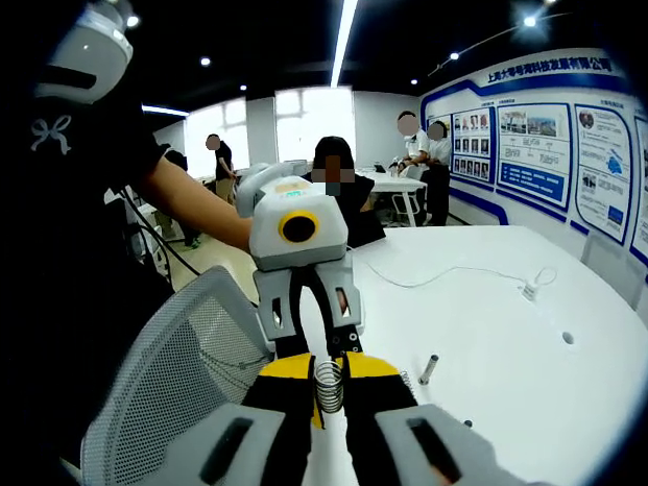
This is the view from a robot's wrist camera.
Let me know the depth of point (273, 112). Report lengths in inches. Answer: Roughly 162.5 in from the viewpoint.
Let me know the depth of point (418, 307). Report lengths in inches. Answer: Roughly 15.9 in from the viewpoint.
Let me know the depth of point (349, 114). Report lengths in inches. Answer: Roughly 162.8 in from the viewpoint.
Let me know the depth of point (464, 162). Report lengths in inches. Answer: Roughly 111.4 in from the viewpoint.
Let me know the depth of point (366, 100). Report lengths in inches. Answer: Roughly 157.9 in from the viewpoint.
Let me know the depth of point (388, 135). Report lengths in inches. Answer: Roughly 167.1 in from the viewpoint.
